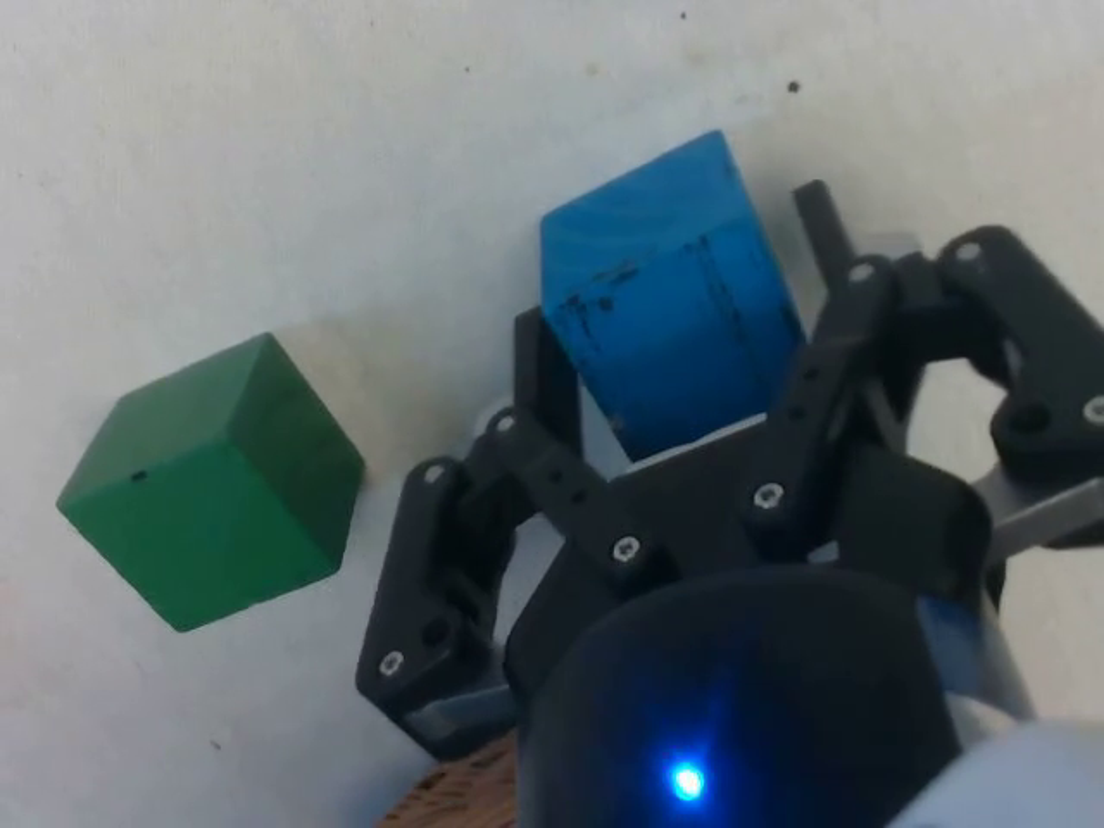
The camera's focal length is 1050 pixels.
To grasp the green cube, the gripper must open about 67mm.
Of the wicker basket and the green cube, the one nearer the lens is the green cube.
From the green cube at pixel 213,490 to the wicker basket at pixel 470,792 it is 142mm.
